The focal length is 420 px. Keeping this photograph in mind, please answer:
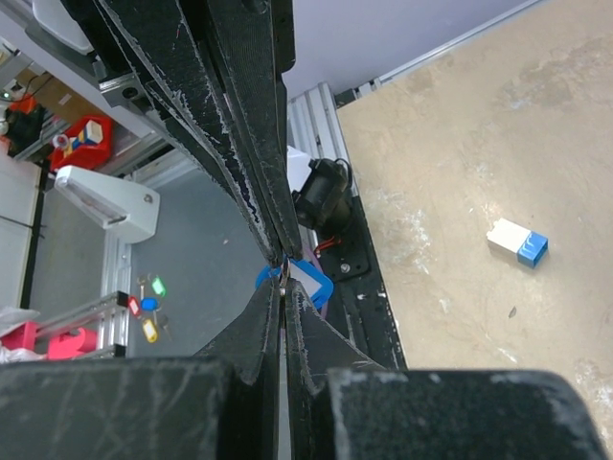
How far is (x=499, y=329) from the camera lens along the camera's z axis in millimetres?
507

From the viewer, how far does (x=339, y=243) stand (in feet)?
2.105

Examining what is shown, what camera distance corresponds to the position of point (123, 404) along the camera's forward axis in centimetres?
3.1

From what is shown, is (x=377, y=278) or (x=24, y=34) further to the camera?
(x=24, y=34)

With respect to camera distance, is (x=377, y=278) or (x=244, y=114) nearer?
(x=244, y=114)

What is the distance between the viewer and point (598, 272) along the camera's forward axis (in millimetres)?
484

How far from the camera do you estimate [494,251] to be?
544mm

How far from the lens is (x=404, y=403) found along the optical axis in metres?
0.032

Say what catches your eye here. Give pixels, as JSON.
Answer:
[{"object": "keyring", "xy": [283, 285]}]

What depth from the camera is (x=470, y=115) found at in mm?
638

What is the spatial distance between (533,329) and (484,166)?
23.1 centimetres

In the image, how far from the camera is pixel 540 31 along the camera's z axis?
641 millimetres

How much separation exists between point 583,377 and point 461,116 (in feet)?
1.273

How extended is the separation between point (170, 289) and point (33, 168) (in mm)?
2727

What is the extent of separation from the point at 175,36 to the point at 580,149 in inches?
23.03

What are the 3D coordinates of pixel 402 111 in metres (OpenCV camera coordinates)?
(0.159, -0.196, 0.699)

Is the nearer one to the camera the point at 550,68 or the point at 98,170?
the point at 550,68

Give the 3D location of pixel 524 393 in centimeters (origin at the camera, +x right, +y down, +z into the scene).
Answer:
(1.7, 1.3, 3.2)
